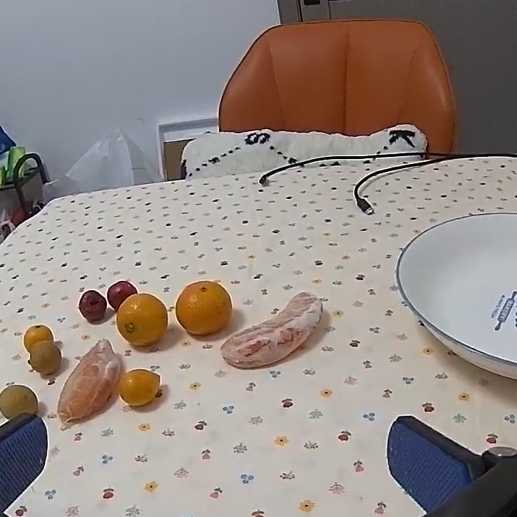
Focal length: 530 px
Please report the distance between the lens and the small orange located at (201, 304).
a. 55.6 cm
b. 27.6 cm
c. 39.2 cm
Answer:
c. 39.2 cm
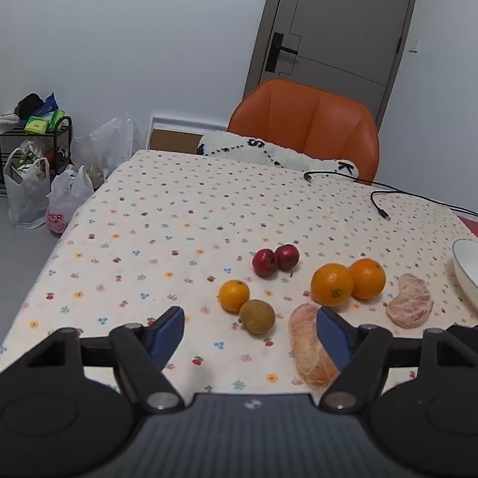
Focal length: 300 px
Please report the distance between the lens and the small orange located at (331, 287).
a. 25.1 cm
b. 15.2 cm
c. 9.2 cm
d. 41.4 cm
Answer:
a. 25.1 cm
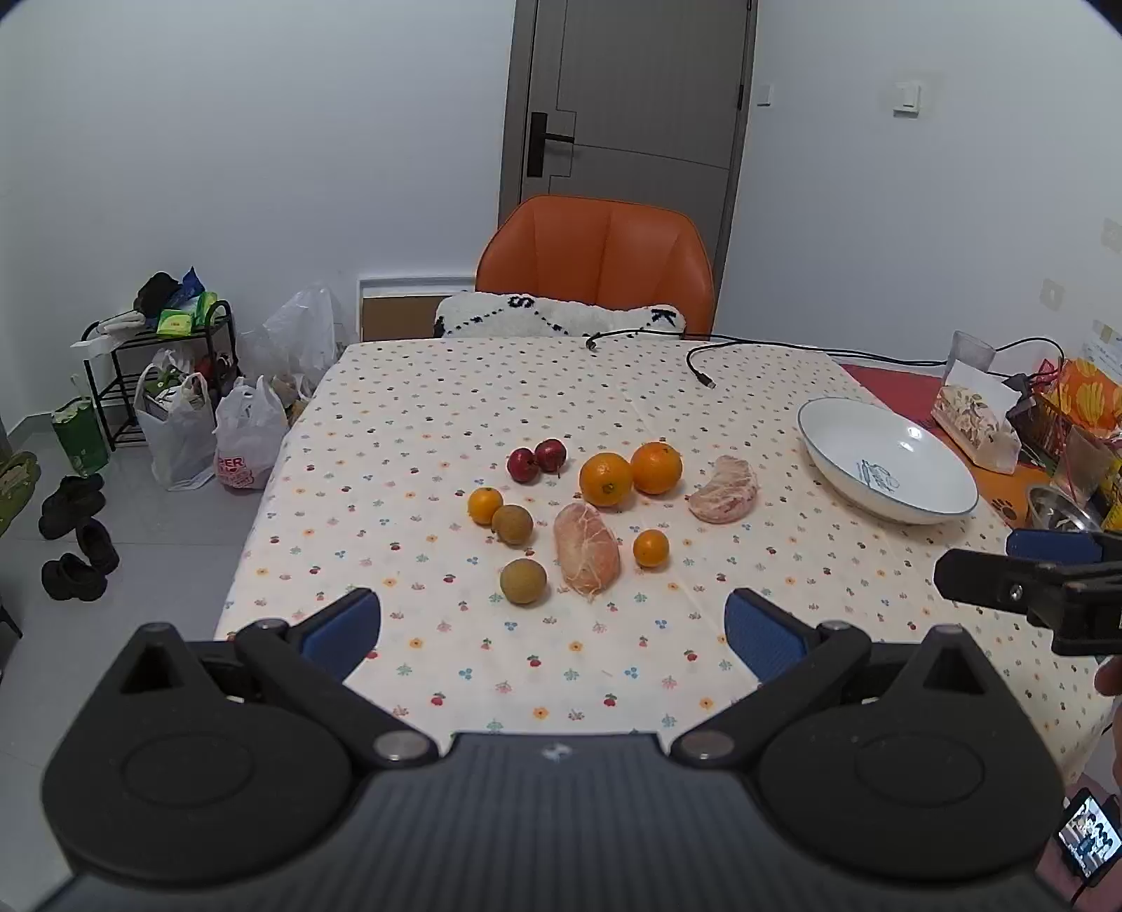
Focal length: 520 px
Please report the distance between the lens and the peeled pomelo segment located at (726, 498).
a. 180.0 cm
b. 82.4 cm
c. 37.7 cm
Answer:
c. 37.7 cm
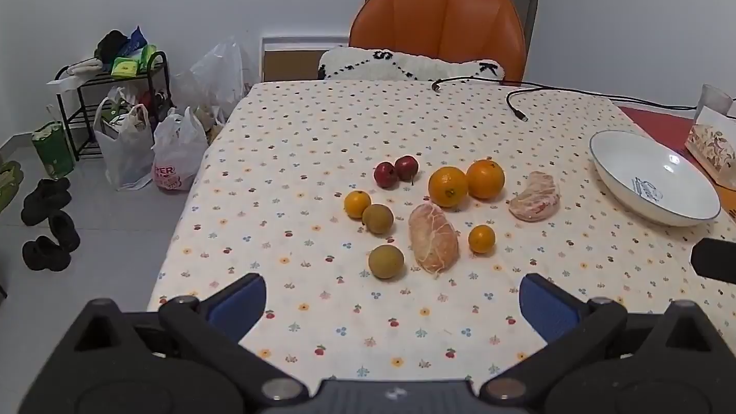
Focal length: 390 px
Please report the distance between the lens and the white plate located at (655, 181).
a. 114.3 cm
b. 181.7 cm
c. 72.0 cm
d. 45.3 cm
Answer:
d. 45.3 cm
